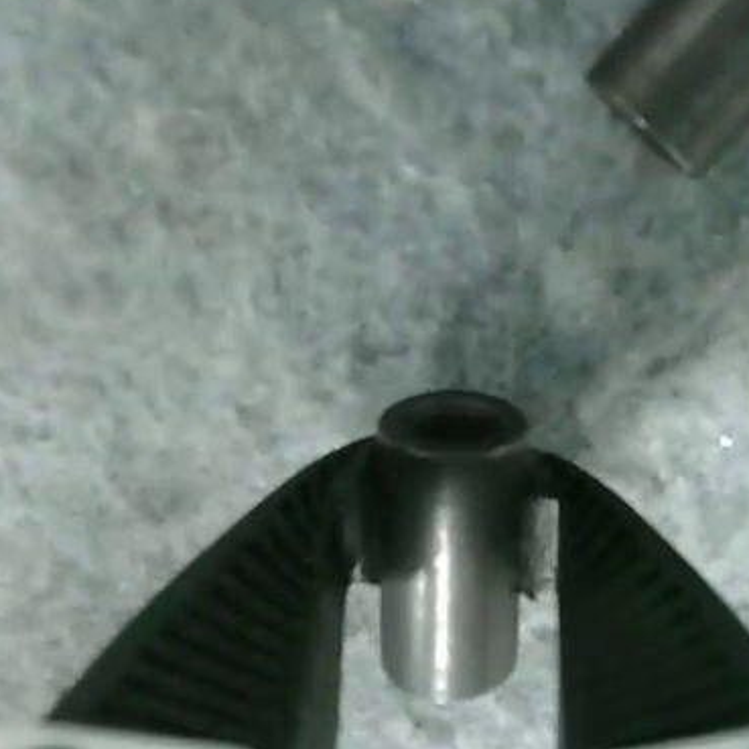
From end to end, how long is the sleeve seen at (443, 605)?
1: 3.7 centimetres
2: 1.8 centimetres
1
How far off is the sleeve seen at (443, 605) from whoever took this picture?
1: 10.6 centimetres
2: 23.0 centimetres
1
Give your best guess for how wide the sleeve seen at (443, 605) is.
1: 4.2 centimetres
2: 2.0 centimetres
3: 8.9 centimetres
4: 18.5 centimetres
2
